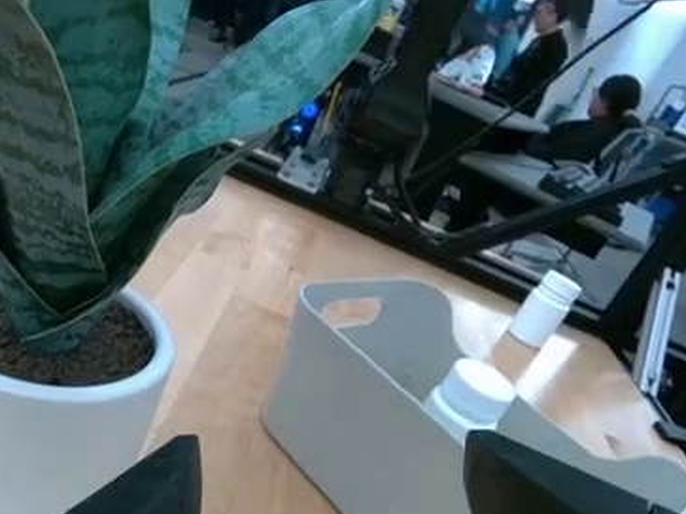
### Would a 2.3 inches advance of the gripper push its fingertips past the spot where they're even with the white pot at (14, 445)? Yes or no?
no

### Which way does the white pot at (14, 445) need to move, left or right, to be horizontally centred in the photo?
right

